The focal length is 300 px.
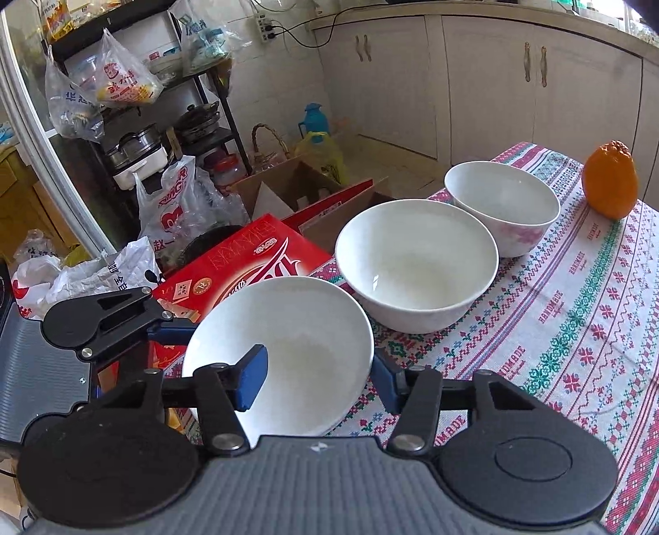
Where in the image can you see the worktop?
(577, 329)

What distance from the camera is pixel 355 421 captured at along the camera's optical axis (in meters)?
0.174

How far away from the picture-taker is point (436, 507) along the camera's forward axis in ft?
0.120

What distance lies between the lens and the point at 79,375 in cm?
12.2

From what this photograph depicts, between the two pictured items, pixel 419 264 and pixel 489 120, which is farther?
pixel 489 120

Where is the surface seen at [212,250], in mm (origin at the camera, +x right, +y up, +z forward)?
(-208, 64, 575)

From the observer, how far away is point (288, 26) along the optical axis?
1.163 meters

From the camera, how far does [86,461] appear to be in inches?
1.51

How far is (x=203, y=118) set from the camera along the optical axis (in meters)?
1.123

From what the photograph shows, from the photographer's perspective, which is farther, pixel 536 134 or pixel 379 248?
pixel 536 134

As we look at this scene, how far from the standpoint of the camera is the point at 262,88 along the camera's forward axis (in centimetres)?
132.8

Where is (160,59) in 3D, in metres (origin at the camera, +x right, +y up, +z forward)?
(-0.640, 0.901, 0.865)

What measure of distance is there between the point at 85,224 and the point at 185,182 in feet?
1.309

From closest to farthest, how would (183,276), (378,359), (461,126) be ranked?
(378,359) < (183,276) < (461,126)

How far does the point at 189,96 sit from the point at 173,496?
1.578m

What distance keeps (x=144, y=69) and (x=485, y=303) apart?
117.0 centimetres

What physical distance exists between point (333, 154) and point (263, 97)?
23.45 inches

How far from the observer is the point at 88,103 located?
0.710 m
